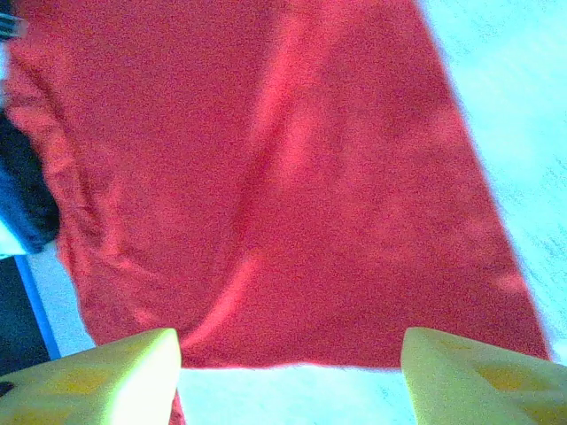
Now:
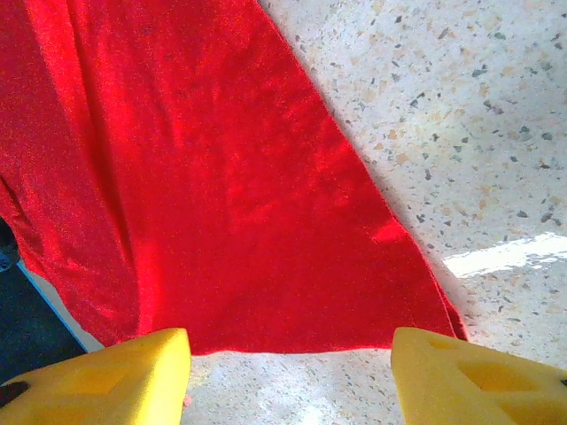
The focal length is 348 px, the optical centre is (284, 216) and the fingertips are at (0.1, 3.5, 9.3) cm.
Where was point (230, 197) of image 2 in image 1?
[372, 235]
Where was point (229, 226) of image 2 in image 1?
[359, 256]
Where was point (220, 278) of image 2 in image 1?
[324, 298]
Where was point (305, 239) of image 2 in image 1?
[431, 278]
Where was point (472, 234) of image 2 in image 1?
out of view
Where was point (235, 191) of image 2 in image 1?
[379, 231]
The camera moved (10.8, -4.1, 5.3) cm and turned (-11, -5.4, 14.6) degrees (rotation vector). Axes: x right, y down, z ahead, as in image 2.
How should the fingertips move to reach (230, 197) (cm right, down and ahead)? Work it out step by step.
In image 1: (372, 235)
Lens distortion: small
With the camera's turn undone = (372, 235) rotated by (11, 5.4, -14.6) degrees = (403, 140)
Parallax in x = 403 − 230 = 173 px
Pixels from centre = 403 − 284 = 119 px
Depth = (focal length × move right − pixels from centre × move ahead) ÷ parallax = (348 × 10.8 − 119 × 5.3) ÷ 173 = (3758.4 − 630.7) ÷ 173 = 3127.7 ÷ 173 = 18.1 cm
Right of the camera = (x − centre x) × depth ÷ focal length = (230 − 284) × 18.1 ÷ 348 = -2.8 cm
Down from the camera = (y − centre y) × depth ÷ focal length = (197 − 216) × 18.1 ÷ 348 = -1.0 cm
Offset = (right, down, depth) − fingertips = (-2.8, -1.0, 18.1) − (0.1, 3.5, 9.3) = (-2.9, -4.5, 8.8) cm
Between the fingers? no
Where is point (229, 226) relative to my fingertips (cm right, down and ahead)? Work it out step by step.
In image 1: (359, 256)
Lens distortion: small
With the camera's turn undone = (359, 256) rotated by (11, 5.4, -14.6) degrees = (393, 165)
Parallax in x = 393 − 229 = 164 px
Pixels from centre = 393 − 284 = 109 px
Depth = (focal length × move right − pixels from centre × move ahead) ÷ parallax = (348 × 10.8 − 109 × 5.3) ÷ 164 = (3758.4 − 577.7) ÷ 164 = 3180.7 ÷ 164 = 19.4 cm
Right of the camera = (x − centre x) × depth ÷ focal length = (229 − 284) × 19.4 ÷ 348 = -3.1 cm
Down from the camera = (y − centre y) × depth ÷ focal length = (226 − 216) × 19.4 ÷ 348 = 0.6 cm
Offset = (right, down, depth) − fingertips = (-3.1, 0.6, 19.4) − (0.1, 3.5, 9.3) = (-3.2, -2.9, 10.1) cm
Between the fingers? no
